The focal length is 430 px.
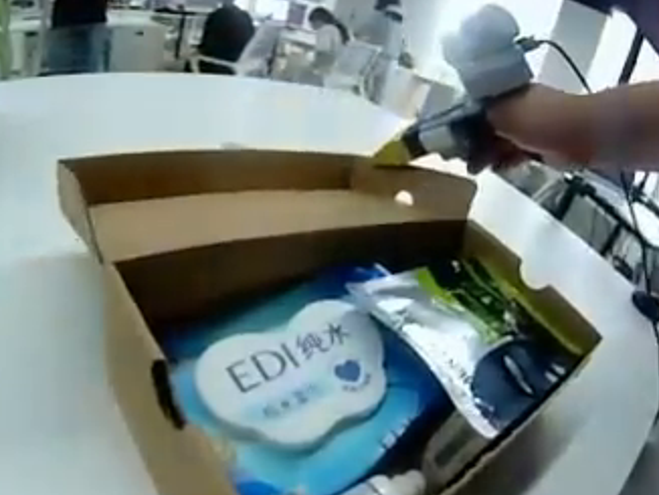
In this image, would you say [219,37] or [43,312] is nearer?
[43,312]

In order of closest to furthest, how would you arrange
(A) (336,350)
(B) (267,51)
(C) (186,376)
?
(C) (186,376) → (A) (336,350) → (B) (267,51)

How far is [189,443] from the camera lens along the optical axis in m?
0.12

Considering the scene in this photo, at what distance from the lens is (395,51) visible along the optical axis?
141.58 inches

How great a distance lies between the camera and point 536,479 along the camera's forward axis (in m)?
0.25

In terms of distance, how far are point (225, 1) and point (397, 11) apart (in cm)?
164.1

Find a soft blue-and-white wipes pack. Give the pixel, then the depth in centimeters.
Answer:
(292, 384), 20.9 centimeters

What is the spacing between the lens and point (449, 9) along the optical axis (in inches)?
196.83

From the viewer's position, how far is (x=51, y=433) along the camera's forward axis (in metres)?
0.17

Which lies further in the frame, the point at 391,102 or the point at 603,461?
the point at 391,102

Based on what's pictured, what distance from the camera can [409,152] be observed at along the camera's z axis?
0.39 metres

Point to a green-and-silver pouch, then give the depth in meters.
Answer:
(465, 338), 0.242 meters

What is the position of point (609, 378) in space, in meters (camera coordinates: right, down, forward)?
(0.336, 0.129, 0.406)

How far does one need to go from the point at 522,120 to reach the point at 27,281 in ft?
1.34

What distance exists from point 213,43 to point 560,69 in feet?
13.27

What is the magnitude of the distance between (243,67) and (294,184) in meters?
2.53

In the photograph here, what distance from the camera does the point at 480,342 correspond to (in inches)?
9.55

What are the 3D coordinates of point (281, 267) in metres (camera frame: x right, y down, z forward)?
(-0.028, 0.012, 0.249)

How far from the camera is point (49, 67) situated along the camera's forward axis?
2118 mm
